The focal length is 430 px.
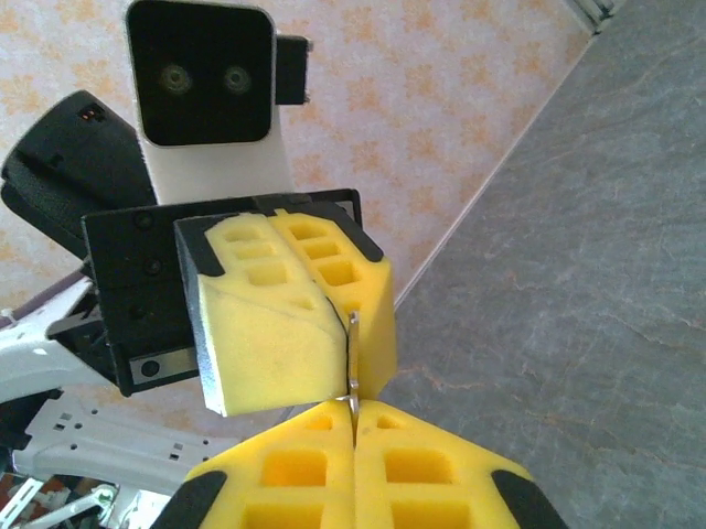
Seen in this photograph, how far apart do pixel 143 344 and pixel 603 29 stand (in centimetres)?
72.8

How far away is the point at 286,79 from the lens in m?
0.148

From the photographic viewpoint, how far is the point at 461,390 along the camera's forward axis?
457mm

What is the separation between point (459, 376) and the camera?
0.472m

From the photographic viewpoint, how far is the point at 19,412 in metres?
0.372

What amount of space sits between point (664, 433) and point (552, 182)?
1.055ft

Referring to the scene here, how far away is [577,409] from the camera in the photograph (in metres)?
0.340

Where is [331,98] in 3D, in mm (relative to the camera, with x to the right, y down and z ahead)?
(-40, -247, 654)

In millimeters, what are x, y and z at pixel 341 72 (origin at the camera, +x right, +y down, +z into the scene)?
(-24, -284, 646)

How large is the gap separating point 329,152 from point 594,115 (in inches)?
14.49

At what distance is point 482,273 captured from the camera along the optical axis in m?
0.537

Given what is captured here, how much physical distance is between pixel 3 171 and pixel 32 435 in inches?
11.27

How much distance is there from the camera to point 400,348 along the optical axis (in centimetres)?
59.9

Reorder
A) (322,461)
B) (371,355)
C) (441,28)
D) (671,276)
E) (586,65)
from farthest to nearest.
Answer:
(441,28) > (586,65) > (671,276) > (371,355) > (322,461)

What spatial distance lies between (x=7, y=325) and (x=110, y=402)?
0.489 metres

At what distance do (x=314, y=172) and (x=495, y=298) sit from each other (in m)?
0.346

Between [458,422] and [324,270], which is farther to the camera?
[458,422]

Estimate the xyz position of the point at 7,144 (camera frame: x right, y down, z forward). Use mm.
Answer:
(-475, -157, 579)

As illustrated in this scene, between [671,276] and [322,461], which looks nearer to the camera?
[322,461]

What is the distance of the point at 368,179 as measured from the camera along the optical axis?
70.3cm

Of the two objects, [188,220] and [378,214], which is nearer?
[188,220]

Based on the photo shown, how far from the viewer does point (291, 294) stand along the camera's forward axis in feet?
0.316

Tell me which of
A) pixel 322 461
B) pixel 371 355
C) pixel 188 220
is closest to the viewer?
pixel 322 461
